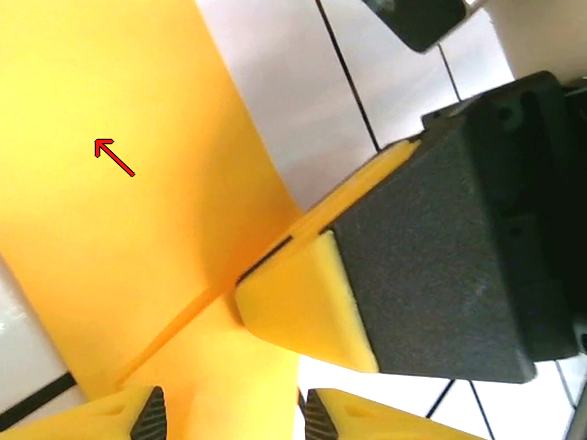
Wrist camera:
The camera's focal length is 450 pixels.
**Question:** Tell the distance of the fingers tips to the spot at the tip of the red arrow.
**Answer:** 0.08 m

